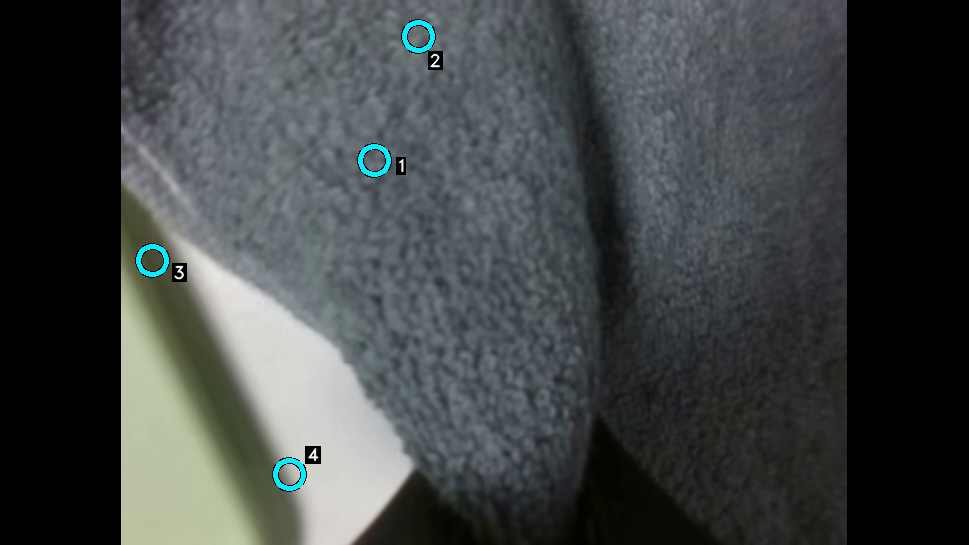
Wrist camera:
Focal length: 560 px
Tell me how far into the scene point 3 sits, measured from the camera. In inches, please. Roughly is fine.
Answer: The camera is 6 in from point 3.
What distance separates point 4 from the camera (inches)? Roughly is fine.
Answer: The depth is 6 in.
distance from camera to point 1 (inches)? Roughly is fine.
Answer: It's roughly 3 in from the lens.
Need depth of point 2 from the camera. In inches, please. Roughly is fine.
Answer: Around 3 in.
